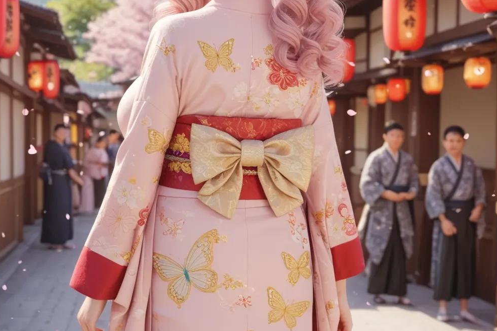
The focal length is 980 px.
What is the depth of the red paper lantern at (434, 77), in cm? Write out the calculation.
Endpoints: (433, 63), (433, 94)
Actual size ≈ 37.5 cm
Apparent size = 94 - 63 = 31 px
Depth = focal length * actual size / apparent size = 980 * 37.5 / 31 = 1185.5 cm
